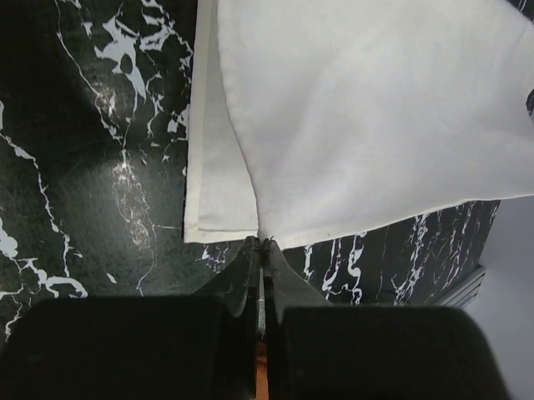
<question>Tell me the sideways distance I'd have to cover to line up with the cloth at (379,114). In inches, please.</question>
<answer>For the cloth at (379,114): 4 in to the right.</answer>
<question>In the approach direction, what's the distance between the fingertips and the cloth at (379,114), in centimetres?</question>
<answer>Around 15 cm forward.</answer>
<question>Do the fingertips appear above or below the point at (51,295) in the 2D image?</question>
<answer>In the 2D image, the fingertips are above the point at (51,295).</answer>
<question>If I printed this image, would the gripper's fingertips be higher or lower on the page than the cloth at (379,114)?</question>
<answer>The gripper's fingertips are lower in the image.</answer>
